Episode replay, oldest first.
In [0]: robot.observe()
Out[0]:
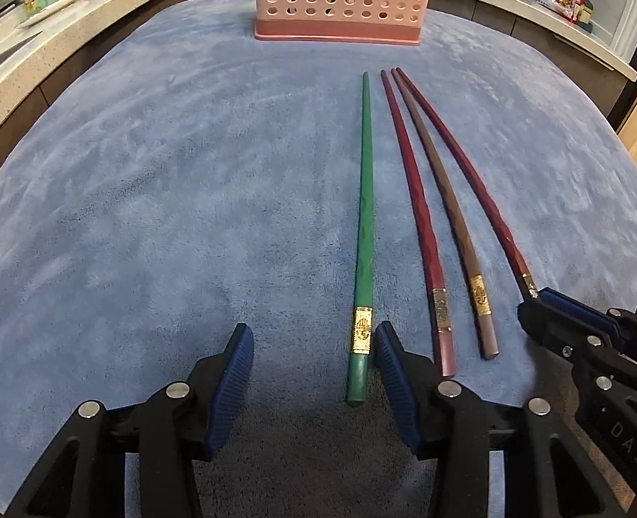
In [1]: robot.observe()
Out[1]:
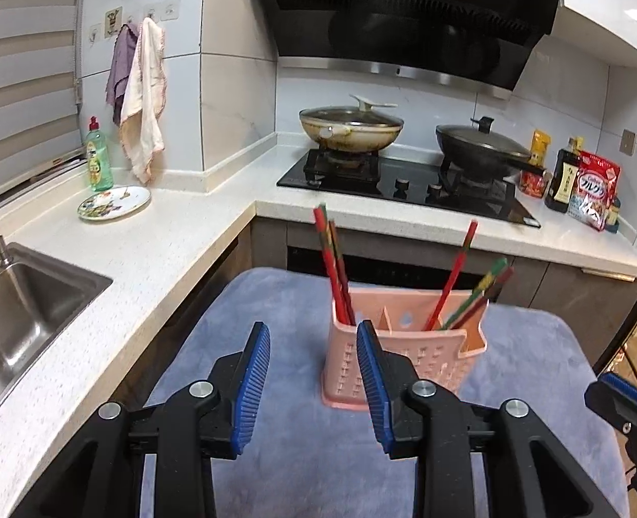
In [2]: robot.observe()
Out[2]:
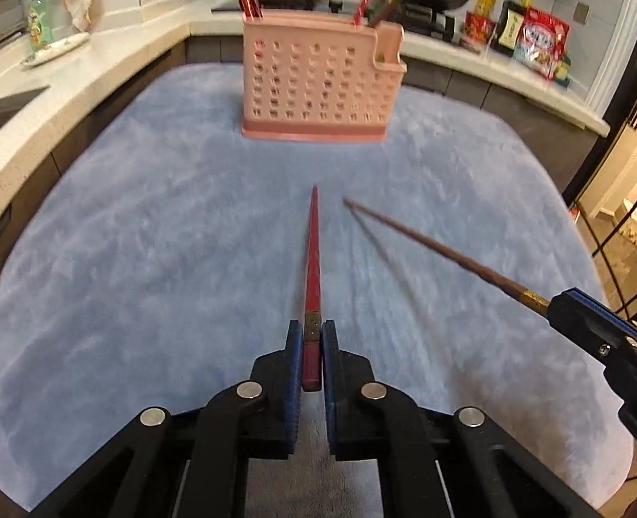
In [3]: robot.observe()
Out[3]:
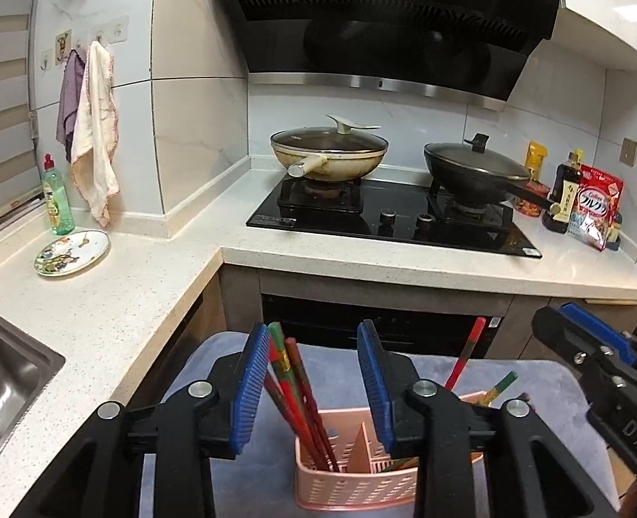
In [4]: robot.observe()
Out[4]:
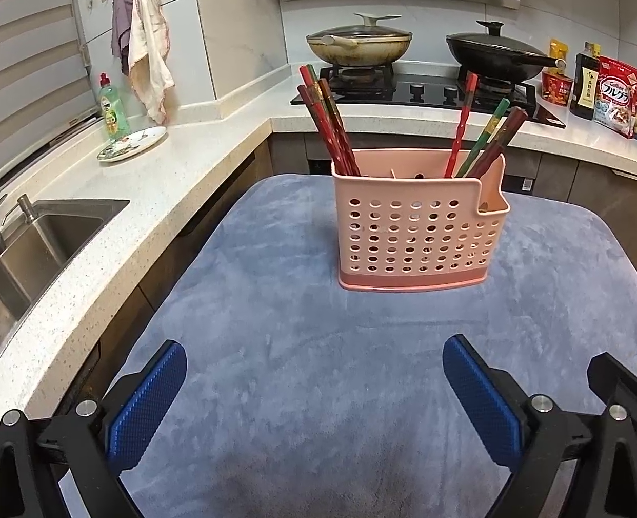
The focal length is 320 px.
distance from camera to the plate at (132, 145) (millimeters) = 676
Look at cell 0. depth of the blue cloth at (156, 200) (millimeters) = 152
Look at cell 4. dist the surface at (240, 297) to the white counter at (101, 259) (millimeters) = 203
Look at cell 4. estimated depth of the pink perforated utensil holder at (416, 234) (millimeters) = 301
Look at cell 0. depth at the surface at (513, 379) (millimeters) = 119
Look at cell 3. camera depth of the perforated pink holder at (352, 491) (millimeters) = 234
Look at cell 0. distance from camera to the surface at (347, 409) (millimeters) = 112
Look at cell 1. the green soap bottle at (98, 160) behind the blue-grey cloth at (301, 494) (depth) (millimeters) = 450
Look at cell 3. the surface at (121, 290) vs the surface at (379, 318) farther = surface at (379, 318)
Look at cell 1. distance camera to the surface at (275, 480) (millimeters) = 277
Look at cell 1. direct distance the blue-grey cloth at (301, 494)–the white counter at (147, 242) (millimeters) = 508
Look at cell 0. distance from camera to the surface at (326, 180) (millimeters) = 166
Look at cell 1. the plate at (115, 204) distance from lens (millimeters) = 666
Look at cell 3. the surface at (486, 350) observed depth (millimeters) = 733
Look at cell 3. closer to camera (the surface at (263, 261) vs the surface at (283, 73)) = surface at (263, 261)
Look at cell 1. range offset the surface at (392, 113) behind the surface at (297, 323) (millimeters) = 616
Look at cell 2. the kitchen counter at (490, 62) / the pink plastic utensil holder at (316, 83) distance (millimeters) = 673
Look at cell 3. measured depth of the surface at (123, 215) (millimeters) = 653
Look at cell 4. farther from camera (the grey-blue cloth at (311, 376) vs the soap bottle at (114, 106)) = soap bottle
